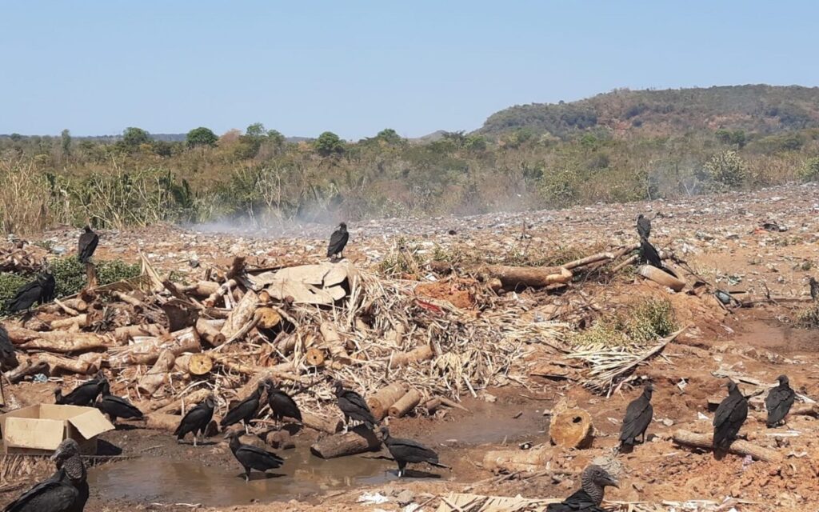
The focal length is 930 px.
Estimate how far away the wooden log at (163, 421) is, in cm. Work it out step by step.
Opposite edges: (144, 418), (179, 424)
Physical size ≈ 34.0 cm
Apparent size = √((179 − 144)² + (424 − 418)²) = 36 px
Depth = focal length × physical size ÷ apparent size = 930 × 34.0 ÷ 36 = 878.3 cm
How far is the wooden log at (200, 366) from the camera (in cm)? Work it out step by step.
Opposite edges: (187, 364), (213, 364)
Physical size ≈ 27.2 cm
Apparent size = 213 − 187 = 26 px
Depth = focal length × physical size ÷ apparent size = 930 × 27.2 ÷ 26 = 972.9 cm
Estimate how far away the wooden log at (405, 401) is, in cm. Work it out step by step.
Opposite edges: (389, 416), (419, 390)
Physical size ≈ 39.1 cm
Apparent size = √((419 − 389)² + (416 − 390)²) = 40 px
Depth = focal length × physical size ÷ apparent size = 930 × 39.1 ÷ 40 = 909.1 cm
